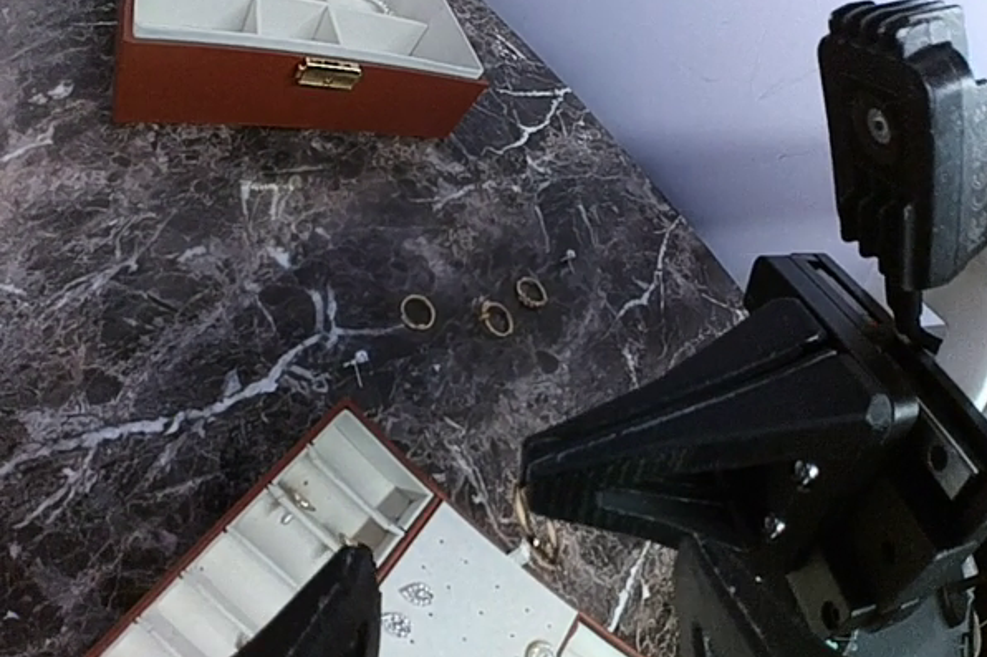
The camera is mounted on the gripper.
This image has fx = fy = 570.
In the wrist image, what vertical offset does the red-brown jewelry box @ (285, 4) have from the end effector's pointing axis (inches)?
up by 4.5 inches
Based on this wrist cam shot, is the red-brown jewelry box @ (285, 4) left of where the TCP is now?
yes
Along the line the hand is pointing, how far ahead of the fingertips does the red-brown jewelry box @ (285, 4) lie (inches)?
roughly 11.8 inches
